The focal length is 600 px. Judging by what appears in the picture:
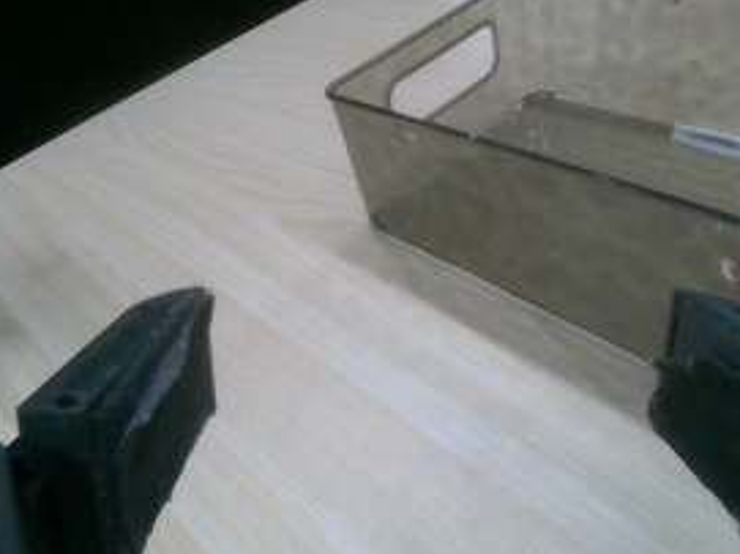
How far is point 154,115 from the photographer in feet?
1.590

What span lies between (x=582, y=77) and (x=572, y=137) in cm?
4.2

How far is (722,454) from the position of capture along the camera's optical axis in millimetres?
79

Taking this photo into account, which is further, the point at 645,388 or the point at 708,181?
the point at 708,181

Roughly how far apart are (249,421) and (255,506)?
3.7 cm

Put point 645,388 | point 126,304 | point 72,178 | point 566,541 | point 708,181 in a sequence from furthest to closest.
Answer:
point 72,178 > point 126,304 > point 708,181 > point 645,388 > point 566,541

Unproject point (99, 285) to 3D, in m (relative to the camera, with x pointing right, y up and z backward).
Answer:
(-0.150, -0.005, -0.331)

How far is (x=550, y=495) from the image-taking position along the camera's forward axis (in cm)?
18.9

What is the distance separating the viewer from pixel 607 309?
0.210m

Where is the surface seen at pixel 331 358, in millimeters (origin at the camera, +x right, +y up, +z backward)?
(-16, -35, -253)

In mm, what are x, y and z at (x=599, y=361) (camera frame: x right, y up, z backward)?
(86, -32, -220)

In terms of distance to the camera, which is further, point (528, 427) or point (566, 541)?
point (528, 427)

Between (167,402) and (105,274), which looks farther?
(105,274)

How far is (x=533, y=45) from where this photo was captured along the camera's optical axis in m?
0.342

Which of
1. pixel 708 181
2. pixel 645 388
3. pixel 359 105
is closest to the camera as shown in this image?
pixel 645 388

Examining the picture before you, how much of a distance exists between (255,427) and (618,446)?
0.135m

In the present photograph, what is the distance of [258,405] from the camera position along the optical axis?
24.4 centimetres

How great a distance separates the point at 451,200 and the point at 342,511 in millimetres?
124

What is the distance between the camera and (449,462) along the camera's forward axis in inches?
8.09

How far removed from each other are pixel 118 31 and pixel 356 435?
3.097 feet

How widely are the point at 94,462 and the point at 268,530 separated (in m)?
0.155

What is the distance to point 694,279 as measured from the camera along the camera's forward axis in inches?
6.75

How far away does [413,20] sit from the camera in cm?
50.6
